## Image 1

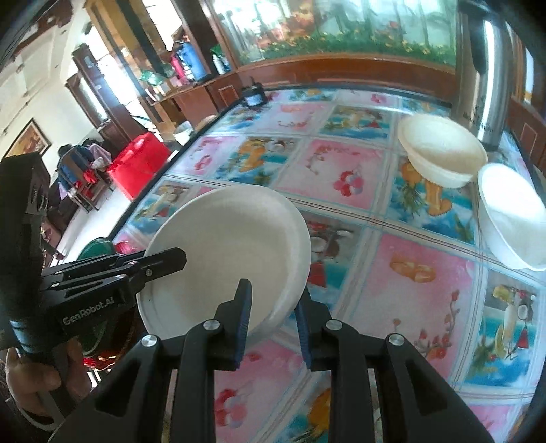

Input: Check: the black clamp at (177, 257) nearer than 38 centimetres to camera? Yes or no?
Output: yes
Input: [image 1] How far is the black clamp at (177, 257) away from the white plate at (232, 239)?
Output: That's roughly 5 centimetres.
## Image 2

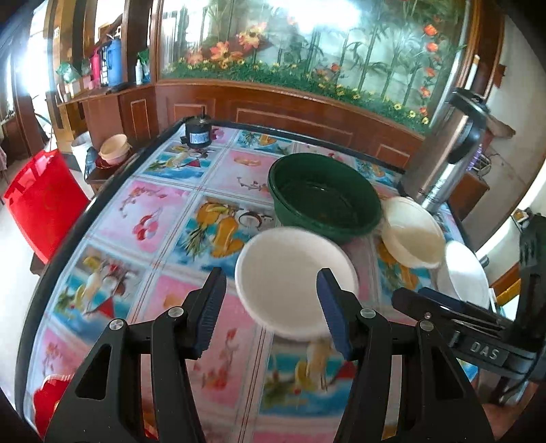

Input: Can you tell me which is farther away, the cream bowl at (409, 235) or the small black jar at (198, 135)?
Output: The farther one is the small black jar.
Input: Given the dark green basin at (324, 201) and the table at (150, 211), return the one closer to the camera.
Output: Closer: the table
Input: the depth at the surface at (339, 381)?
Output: The camera is 17 centimetres from the surface at (339, 381).
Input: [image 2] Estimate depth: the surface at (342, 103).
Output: Somewhere near 97 centimetres.
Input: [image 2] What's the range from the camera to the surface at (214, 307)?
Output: The camera is 9 centimetres from the surface at (214, 307).
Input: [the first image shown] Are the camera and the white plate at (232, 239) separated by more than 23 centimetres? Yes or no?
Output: no
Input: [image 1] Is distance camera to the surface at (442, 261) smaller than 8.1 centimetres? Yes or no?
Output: no
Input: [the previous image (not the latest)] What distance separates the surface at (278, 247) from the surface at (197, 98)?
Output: About 160 centimetres, straight-line.
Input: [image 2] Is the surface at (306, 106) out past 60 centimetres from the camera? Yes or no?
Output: yes
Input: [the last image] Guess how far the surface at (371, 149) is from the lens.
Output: It's about 112 centimetres away.
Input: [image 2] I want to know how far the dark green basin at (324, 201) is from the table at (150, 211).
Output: It comes to 28 centimetres.
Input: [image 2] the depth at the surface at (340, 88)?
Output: 94 centimetres, roughly.
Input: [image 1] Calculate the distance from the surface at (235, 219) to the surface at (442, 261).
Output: Looks like 21 centimetres.
